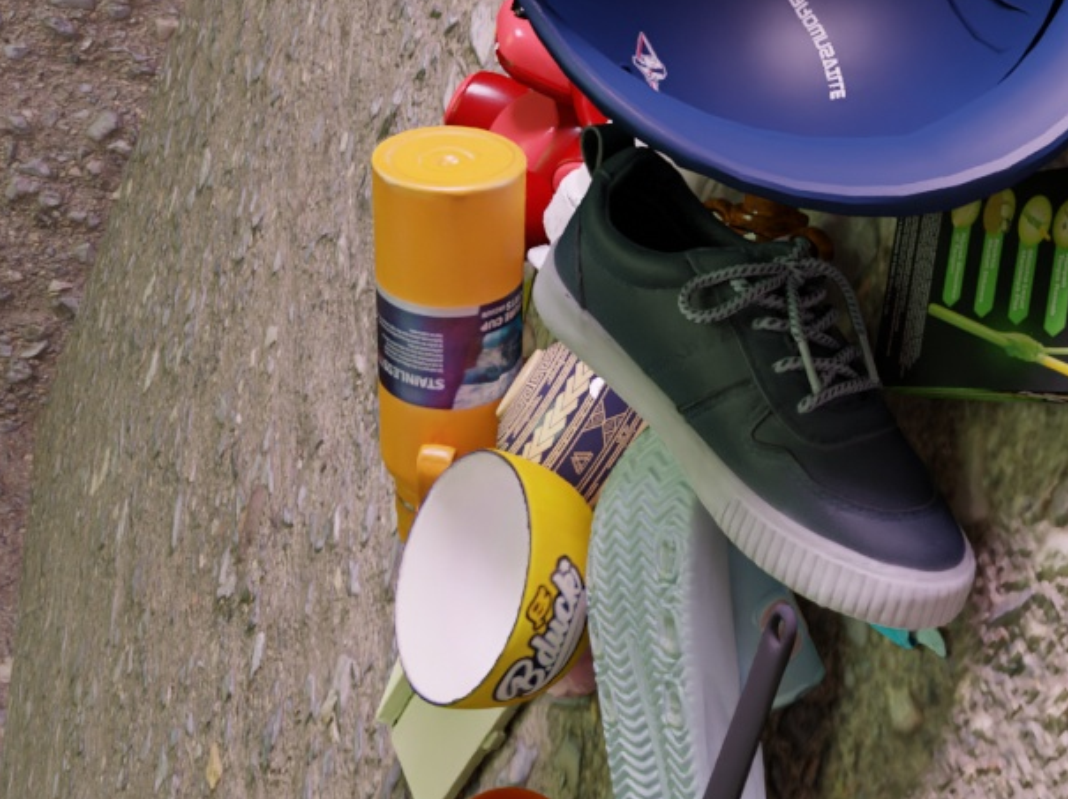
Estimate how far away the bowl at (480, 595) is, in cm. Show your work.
Opposite edges: (488, 449), (488, 708)
Physical size across the line of sight ≈ 12.1 cm
Size in pixels = 708 - 449 = 259 px
Focal length ≈ 1620 px
Depth = focal length · physical size / size in pixels = 1620 · 12.1 / 259 = 75.7 cm
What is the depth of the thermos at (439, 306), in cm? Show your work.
Opposite edges: (408, 129), (405, 532)
Physical size across the line of sight ≈ 21.1 cm
Size in pixels = √((408 - 405)² + (532 - 129)²) = 403 px
Depth = focal length · physical size / size in pixels = 1620 · 21.1 / 403 = 84.8 cm
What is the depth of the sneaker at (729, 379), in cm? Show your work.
Opposite edges: (582, 150), (968, 600)
Physical size across the line of sight ≈ 22.6 cm
Size in pixels = √((968 - 582)² + (600 - 150)²) = 593 px
Depth = focal length · physical size / size in pixels = 1620 · 22.6 / 593 = 61.7 cm
